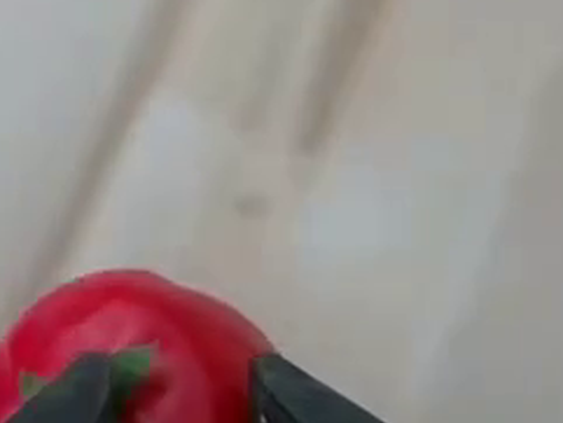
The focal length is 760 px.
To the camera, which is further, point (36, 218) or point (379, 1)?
point (379, 1)

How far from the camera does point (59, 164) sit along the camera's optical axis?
0.569 feet

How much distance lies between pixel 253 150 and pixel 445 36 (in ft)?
0.186

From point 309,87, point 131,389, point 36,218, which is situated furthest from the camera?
point 309,87

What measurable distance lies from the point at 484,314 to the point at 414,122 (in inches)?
1.90

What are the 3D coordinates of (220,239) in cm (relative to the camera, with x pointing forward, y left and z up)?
(17.8, 1.5, -0.7)

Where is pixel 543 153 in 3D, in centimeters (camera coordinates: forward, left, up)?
(20.0, -6.1, 1.4)

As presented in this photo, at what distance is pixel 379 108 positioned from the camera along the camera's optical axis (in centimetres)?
19.4

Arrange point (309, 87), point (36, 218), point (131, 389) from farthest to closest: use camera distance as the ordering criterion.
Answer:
point (309, 87), point (36, 218), point (131, 389)

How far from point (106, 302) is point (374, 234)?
0.301 ft

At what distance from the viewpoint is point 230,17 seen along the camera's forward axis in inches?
7.52

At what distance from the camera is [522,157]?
19.9 cm

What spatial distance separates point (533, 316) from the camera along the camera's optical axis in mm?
190

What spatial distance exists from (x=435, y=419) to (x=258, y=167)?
70mm

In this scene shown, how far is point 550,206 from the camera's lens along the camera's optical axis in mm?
197

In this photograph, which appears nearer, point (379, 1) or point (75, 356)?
point (75, 356)

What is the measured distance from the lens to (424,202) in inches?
7.51

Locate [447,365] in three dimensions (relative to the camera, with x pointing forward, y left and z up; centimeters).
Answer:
(18.3, -3.7, -3.6)

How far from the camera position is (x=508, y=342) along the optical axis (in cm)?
18.7

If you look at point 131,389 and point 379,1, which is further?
point 379,1

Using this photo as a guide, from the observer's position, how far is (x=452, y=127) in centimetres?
19.7

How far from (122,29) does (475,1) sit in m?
0.088

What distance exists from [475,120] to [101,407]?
0.140 m
